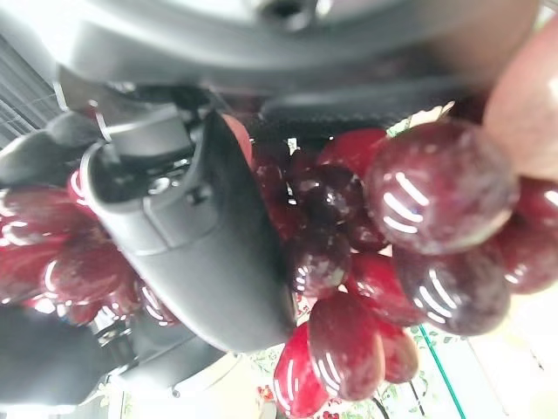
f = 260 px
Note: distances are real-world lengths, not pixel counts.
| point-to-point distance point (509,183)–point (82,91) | 0.088 m |
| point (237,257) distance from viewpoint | 0.064 m |
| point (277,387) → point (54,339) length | 0.100 m |
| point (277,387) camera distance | 0.094 m |
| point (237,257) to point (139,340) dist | 0.117 m |
